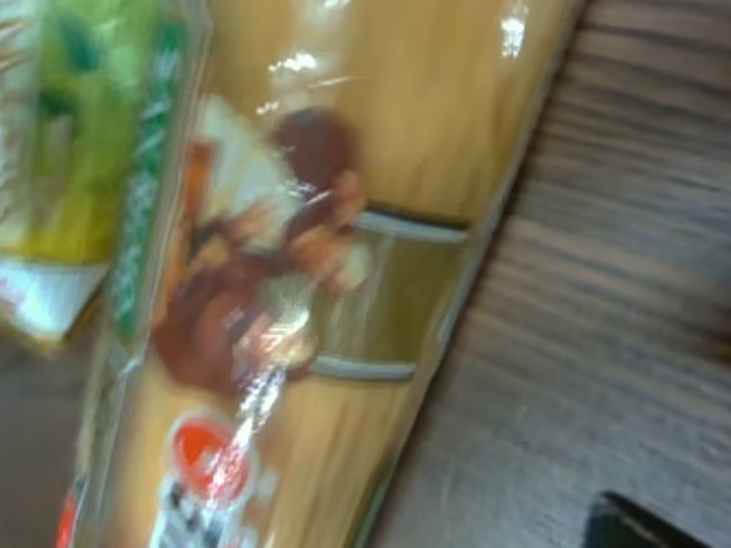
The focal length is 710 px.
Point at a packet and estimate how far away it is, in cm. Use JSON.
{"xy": [366, 27], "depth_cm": 10.8}
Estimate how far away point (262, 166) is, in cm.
11.7
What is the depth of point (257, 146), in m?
0.117
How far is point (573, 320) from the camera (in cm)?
13.1
